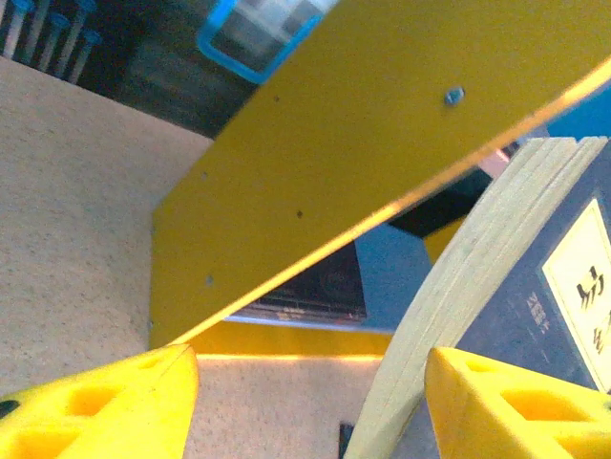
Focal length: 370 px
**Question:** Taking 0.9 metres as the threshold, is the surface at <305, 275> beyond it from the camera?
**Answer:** no

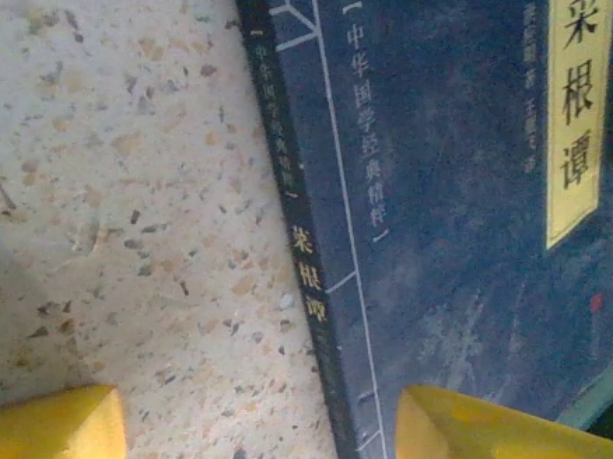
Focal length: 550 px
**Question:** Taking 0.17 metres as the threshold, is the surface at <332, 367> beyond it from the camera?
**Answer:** no

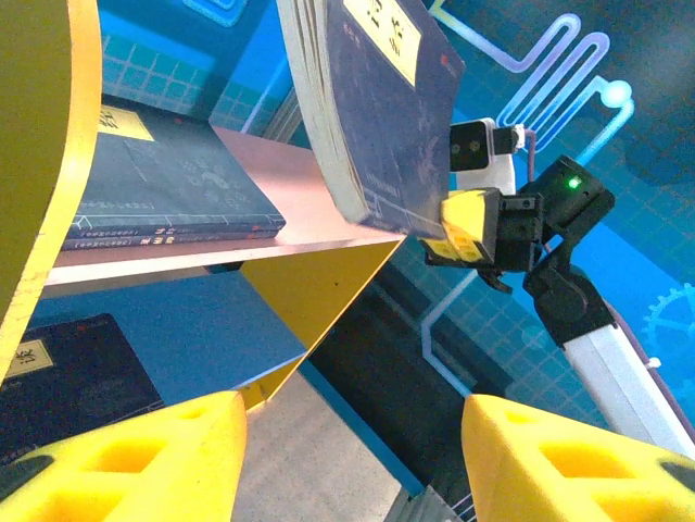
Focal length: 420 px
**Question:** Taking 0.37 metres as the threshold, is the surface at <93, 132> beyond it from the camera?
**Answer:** no

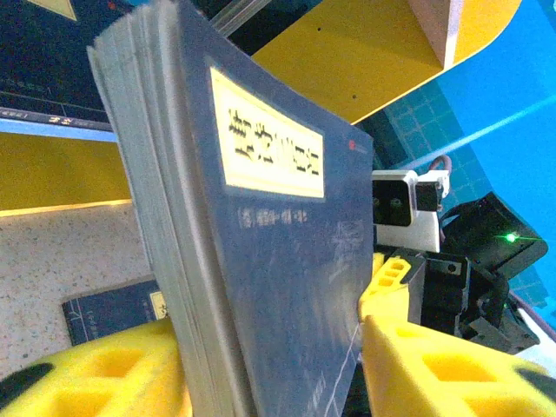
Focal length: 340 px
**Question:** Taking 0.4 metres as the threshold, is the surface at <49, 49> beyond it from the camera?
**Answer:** no

